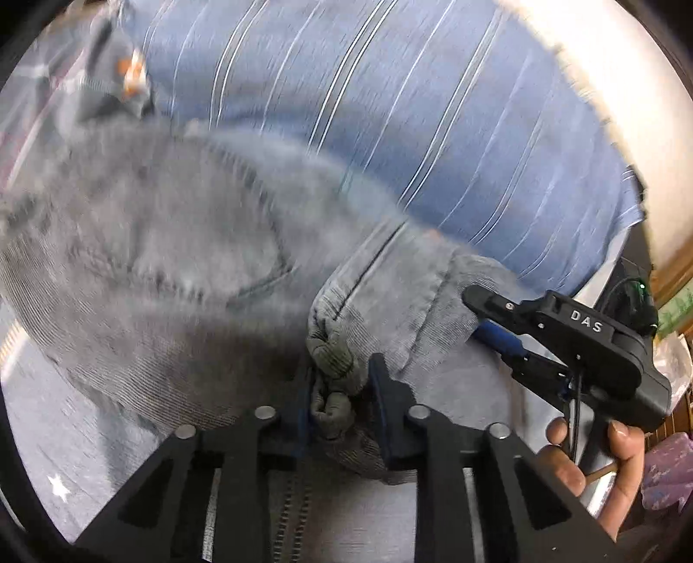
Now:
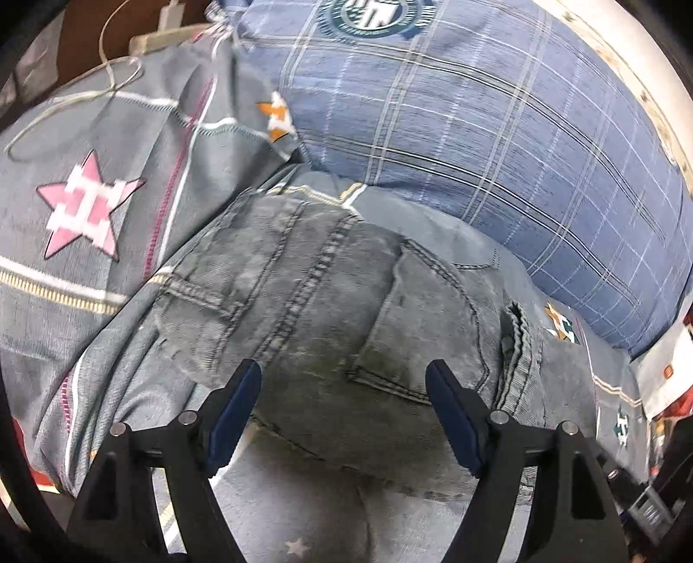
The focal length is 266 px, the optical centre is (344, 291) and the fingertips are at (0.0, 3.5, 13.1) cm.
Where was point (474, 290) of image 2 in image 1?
[284, 183]
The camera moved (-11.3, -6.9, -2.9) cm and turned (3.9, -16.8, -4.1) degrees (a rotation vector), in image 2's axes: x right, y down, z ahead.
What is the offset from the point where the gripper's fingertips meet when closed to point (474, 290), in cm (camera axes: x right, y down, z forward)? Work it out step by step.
Match in image 1: (284, 183)
Lens distortion: too large to triangulate
Depth by eye ≈ 23.4 cm
Right of the camera ≈ 12.5 cm
Down from the camera ≈ -0.1 cm
Offset = (right, down, depth) - fingertips = (12.5, -0.1, 23.4) - (0.0, 3.5, 13.1) = (12.5, -3.6, 10.3) cm
If I closed now, would that point be between the fingertips? no
